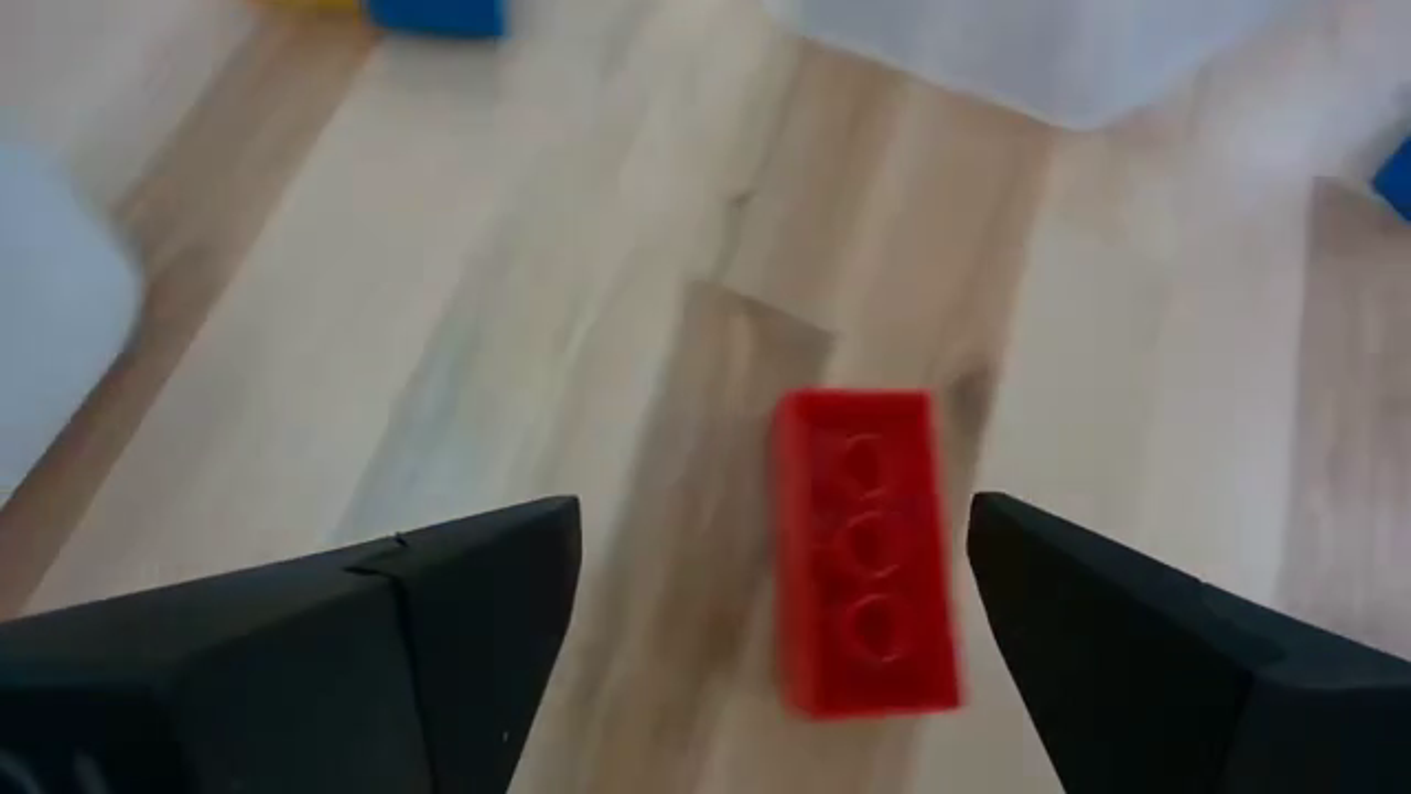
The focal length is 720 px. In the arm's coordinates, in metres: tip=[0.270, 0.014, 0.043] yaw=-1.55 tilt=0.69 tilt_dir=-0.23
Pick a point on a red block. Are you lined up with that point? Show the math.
Red block: at (867, 550)
Spot straight below the gripper: (710, 562)
Gap right in the picture ≈ 0.029 m
Gap up in the picture ≈ 0.000 m
Picture right, in the arm's axes = (cos(yaw), sin(yaw)) = (cos(-1.55), sin(-1.55)) = (0.021, -1.000)
Picture up, in the arm's axes = (-sin(yaw), cos(yaw)) = (1.000, 0.021)
Move = gap right · picture right + gap up · picture up = 0.029 · (0.021, -1.000) + 0.000 · (1.000, 0.021) = (0.001, -0.029) m
New position = tip + move = (0.270, 0.014) + (0.001, -0.029) = (0.271, -0.015) m
Length of the move = √(0.001² + (-0.029)²) = 0.029 m
Lined up (within 0.02 m)? 0.029 ≥ 0.02, so no
